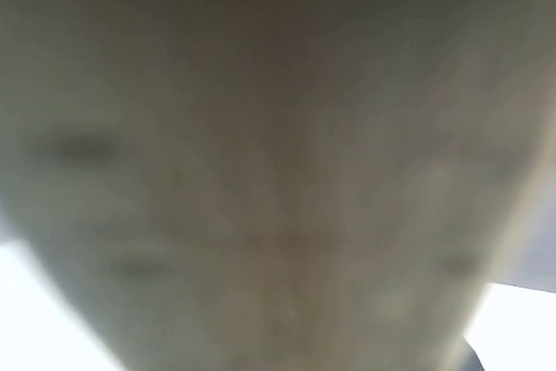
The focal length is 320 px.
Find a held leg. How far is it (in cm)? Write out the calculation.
Position in the image: (289, 202)
Opposite edges: (4, 213), (526, 213)
Span in the image = 526 − 4 = 522 px
Actual span ≈ 7.3 cm
Depth = focal length × actual span / span in the image = 320 × 7.3 / 522 = 4.5 cm
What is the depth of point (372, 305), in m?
0.049
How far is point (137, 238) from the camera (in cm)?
4.5
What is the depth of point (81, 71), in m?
0.037
